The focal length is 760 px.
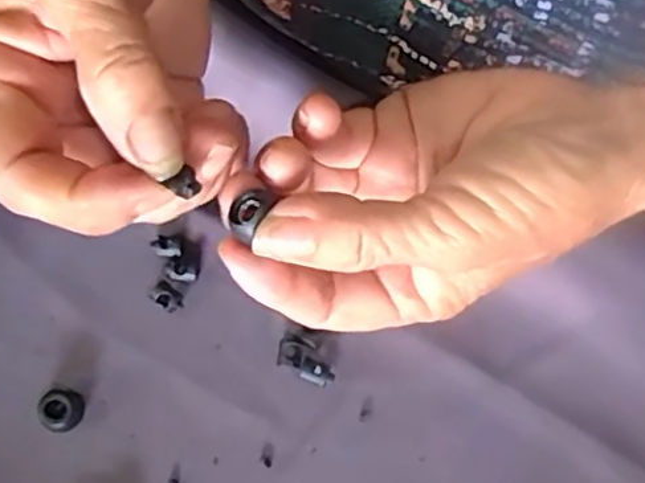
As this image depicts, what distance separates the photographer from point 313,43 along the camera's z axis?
27.3cm

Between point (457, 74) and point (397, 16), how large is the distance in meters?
0.03

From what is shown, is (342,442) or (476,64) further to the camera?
(342,442)

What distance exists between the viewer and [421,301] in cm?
24.0

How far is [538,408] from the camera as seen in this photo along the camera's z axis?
279 mm

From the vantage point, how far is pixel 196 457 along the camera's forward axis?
0.910 feet

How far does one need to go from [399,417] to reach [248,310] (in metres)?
0.07

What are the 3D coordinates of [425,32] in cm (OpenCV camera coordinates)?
(3.3, -6.7, 24.7)

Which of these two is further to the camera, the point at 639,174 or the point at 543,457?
the point at 543,457

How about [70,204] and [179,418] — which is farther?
[179,418]

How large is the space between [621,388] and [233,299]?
0.15 metres

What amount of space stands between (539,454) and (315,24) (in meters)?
0.17

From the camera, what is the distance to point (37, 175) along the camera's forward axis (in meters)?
0.20

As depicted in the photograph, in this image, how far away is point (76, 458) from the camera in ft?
0.91

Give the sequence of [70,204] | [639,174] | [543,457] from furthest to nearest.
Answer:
[543,457], [639,174], [70,204]

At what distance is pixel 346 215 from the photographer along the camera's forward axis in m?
0.20

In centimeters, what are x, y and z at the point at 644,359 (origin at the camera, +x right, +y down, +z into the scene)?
(11.7, 4.3, 27.7)

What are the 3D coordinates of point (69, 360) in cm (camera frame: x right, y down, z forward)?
(-9.5, 4.5, 28.6)

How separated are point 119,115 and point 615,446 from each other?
20.6 cm

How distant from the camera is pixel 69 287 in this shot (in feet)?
0.95

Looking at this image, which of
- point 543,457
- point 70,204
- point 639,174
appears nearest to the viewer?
point 70,204

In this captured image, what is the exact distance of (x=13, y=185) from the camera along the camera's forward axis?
0.20m

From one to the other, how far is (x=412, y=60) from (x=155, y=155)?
0.10 meters
